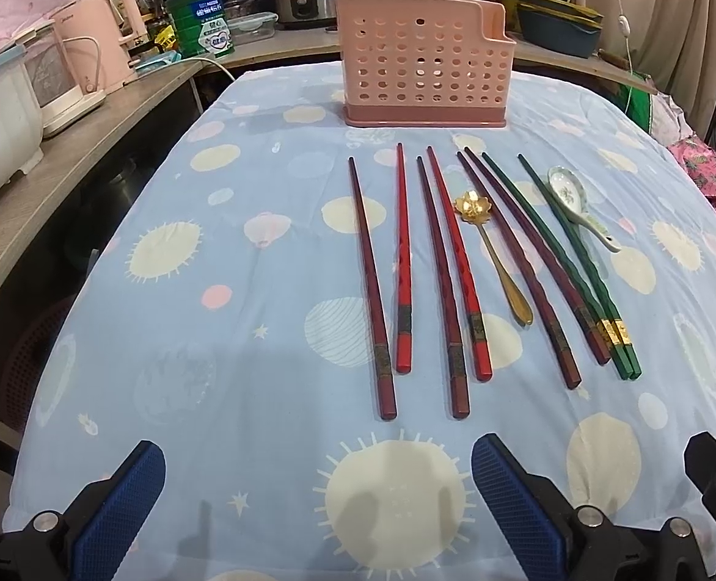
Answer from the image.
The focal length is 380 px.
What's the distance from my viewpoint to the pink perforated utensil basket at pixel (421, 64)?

Roughly 32.0 cm from the viewpoint.

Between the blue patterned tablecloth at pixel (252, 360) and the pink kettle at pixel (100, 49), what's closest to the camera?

The blue patterned tablecloth is nearer.

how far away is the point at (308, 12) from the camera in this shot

Depth: 79.5 cm.

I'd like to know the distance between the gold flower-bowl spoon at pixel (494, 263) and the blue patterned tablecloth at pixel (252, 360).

The distance is about 16.2 cm.

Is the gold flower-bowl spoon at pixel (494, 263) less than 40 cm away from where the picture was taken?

Yes

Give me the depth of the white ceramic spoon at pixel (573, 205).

27.6 cm or so.

